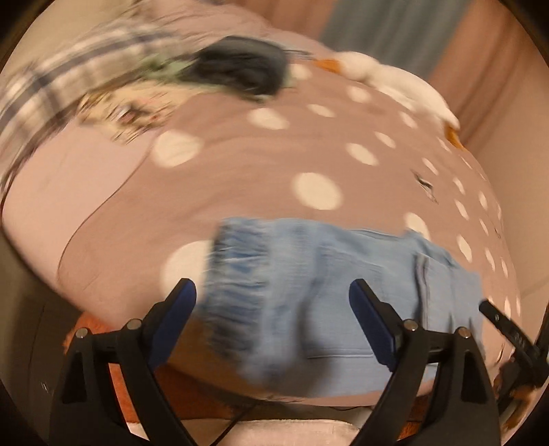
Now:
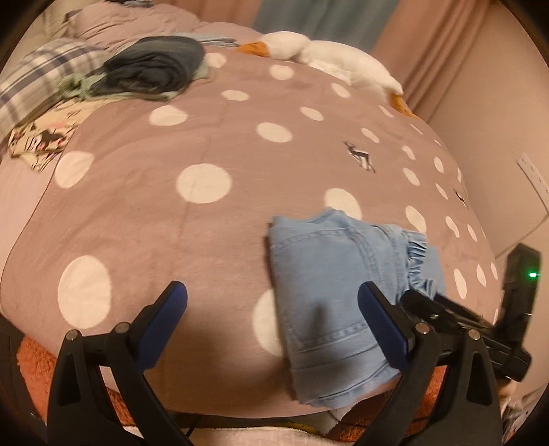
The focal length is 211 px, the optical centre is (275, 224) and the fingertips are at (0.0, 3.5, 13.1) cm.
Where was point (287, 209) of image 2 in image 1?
[382, 225]
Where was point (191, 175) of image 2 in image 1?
[306, 182]
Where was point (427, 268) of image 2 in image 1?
[470, 293]
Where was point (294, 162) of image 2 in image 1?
[381, 184]
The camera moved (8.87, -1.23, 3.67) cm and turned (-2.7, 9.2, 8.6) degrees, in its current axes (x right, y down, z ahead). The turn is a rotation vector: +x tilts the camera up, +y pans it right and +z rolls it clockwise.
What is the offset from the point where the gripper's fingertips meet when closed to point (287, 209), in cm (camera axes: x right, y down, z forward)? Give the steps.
Same point in image 1: (382, 225)
Lens distortion: too large to triangulate
Depth by eye ~ 25.3 cm
Right of the camera = (x - centre x) * depth / focal length = (287 - 275) * 25.3 / 211 = 1.4 cm
Down from the camera = (y - centre y) * depth / focal length = (209 - 224) * 25.3 / 211 = -1.8 cm
Offset = (right, down, depth) - fingertips = (1.4, -1.8, 25.3) - (0.0, 3.5, 13.1) = (1.4, -5.3, 12.2) cm
Would the fingertips close on that exact spot? no
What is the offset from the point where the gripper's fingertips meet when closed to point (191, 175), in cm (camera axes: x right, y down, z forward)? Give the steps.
Same point in image 1: (306, 182)
Lens distortion: too large to triangulate
Depth by eye ~ 23.6 cm
Right of the camera ~ -10.1 cm
Down from the camera ~ -5.8 cm
Offset = (right, down, depth) - fingertips = (-10.1, -5.8, 23.6) - (0.0, 3.5, 13.1) = (-10.1, -9.3, 10.5) cm
Would the fingertips close on that exact spot? no
